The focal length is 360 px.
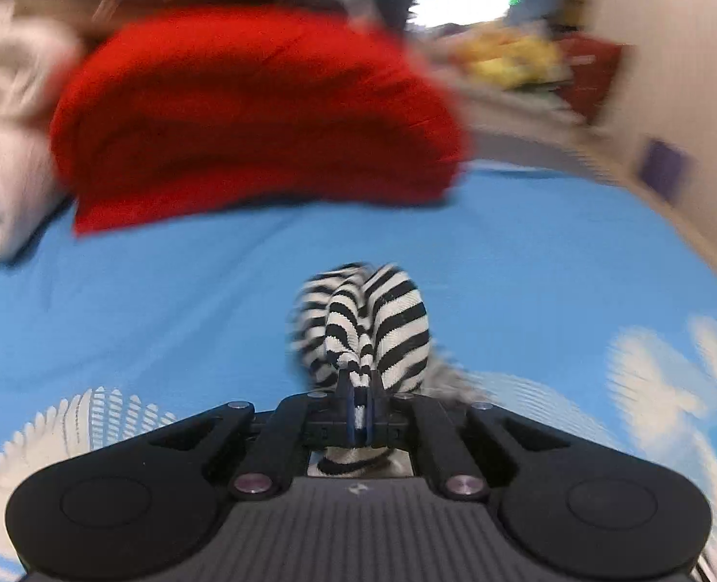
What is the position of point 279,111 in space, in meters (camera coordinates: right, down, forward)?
(-0.086, -0.195, 0.351)

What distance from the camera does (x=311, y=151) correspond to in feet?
1.35

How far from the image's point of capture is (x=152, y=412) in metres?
0.23

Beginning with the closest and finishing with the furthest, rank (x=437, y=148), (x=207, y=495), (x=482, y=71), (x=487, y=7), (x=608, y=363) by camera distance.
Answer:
(x=207, y=495) < (x=608, y=363) < (x=437, y=148) < (x=482, y=71) < (x=487, y=7)

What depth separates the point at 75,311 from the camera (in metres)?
0.28

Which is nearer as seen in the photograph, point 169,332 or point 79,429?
point 79,429

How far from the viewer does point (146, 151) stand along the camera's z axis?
0.34 m

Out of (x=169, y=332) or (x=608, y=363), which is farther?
(x=608, y=363)

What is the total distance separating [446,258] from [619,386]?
267 mm

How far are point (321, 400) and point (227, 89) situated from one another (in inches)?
13.46

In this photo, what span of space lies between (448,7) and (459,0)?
8.1 centimetres

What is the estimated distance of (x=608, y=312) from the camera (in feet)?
1.35

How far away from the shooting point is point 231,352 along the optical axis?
289 mm

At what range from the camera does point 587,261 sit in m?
0.51

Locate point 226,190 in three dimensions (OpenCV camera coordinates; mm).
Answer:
(-164, -125, 415)

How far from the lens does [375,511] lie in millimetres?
53

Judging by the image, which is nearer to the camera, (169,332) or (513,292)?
(169,332)

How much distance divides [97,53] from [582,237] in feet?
2.65

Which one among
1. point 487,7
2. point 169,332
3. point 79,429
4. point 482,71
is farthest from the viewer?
point 487,7

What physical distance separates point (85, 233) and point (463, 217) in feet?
1.79

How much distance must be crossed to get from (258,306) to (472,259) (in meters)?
0.28

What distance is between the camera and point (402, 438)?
3.83 inches

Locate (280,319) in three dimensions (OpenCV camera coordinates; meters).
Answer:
(-0.071, 0.026, 0.326)
